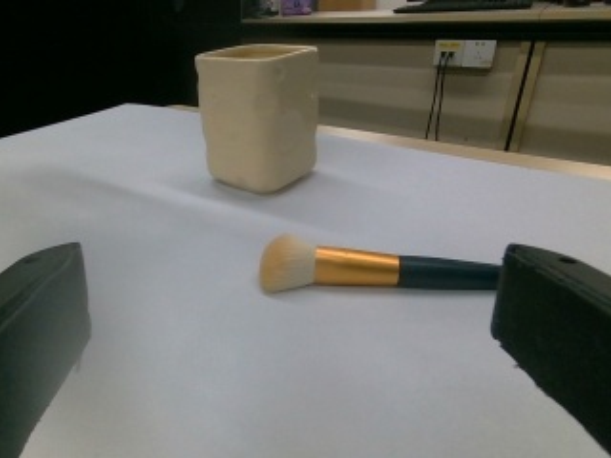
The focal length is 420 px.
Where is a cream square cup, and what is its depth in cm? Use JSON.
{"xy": [256, 77], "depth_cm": 29.8}
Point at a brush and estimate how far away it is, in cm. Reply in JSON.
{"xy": [298, 262], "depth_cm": 23.0}
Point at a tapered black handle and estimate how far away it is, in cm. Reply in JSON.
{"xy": [424, 271], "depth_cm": 22.7}
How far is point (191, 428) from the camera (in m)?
0.167
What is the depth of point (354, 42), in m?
1.445
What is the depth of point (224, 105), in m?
0.325
